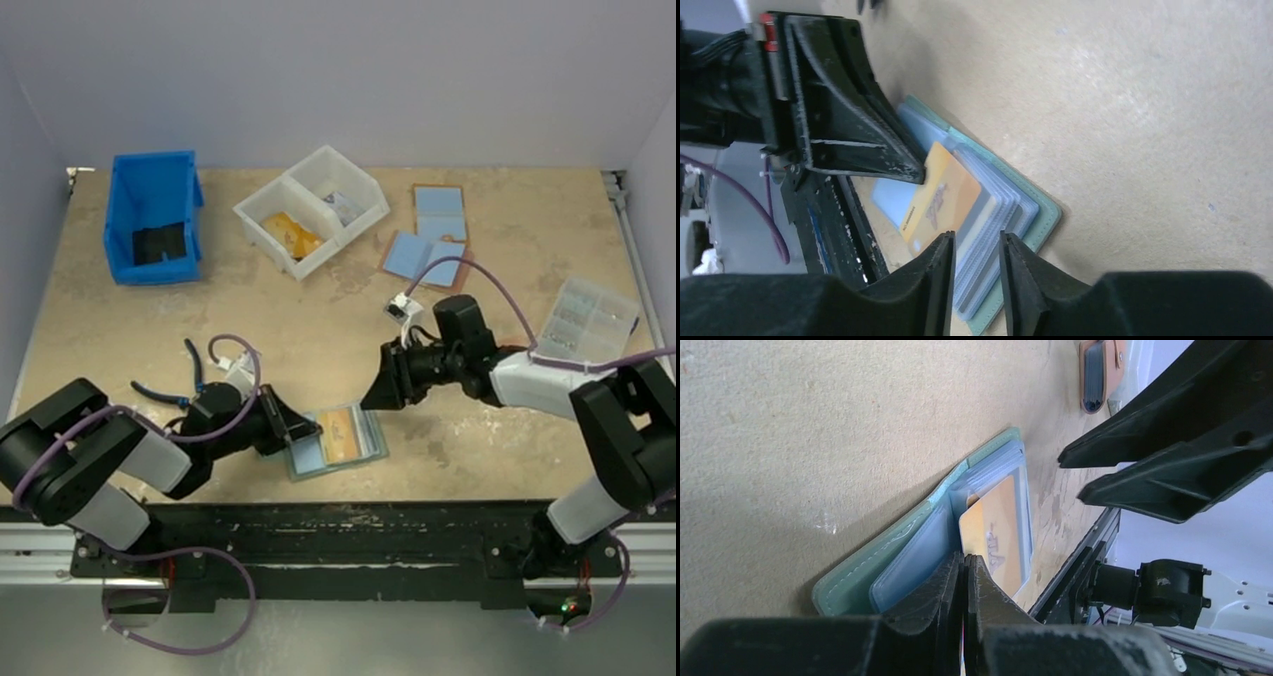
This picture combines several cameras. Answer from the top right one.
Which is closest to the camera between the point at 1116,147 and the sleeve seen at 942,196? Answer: That's the point at 1116,147.
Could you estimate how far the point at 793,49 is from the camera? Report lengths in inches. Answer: Its depth is about 7.1in.
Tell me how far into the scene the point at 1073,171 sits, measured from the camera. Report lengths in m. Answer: About 0.166m from the camera.
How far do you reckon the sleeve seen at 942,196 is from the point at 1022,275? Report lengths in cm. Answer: Close to 11.4cm.
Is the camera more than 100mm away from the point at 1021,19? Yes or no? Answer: Yes.
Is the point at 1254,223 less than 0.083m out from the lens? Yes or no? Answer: No.
